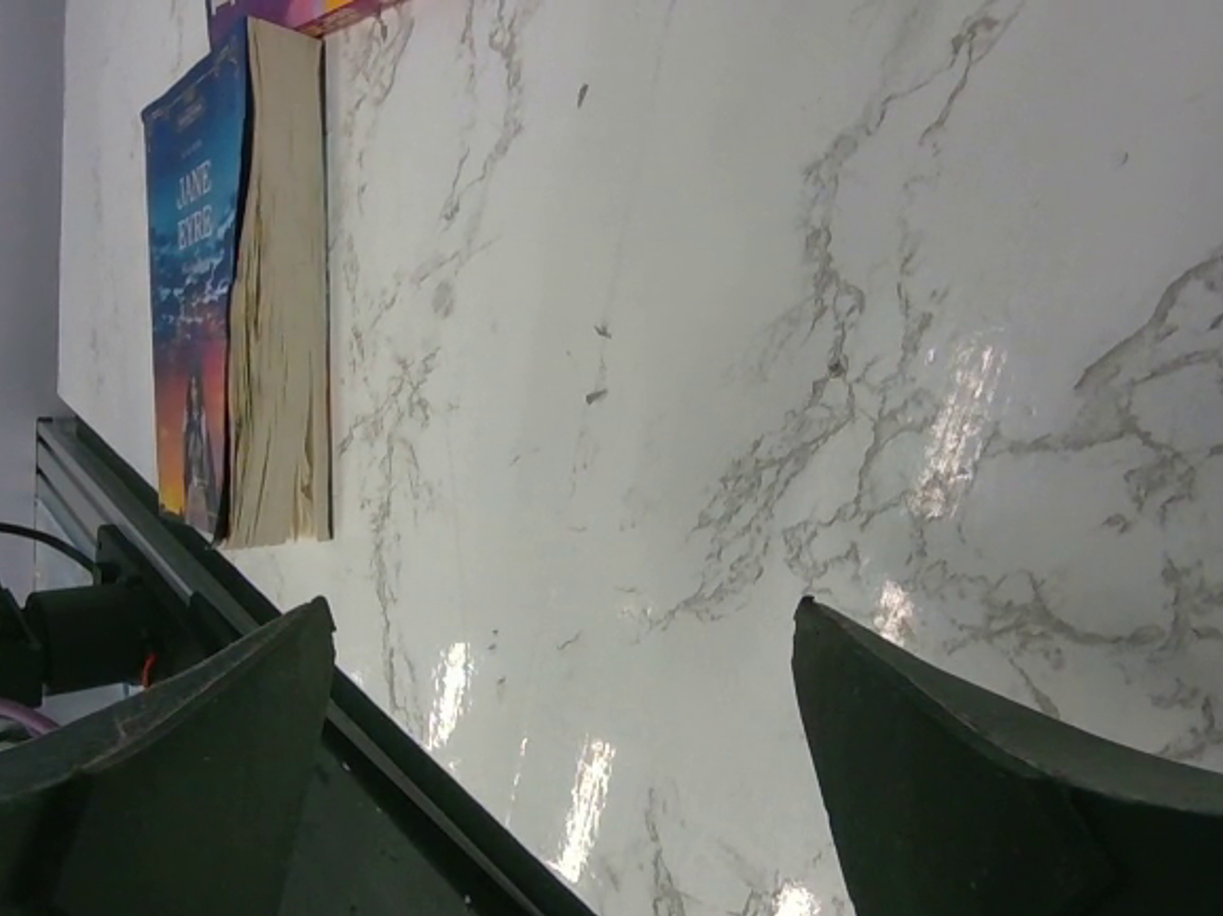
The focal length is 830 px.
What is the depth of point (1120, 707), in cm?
15.4
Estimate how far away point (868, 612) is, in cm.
18.8
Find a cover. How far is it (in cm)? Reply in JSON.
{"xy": [197, 121], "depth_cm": 36.5}
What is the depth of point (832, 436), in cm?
19.2
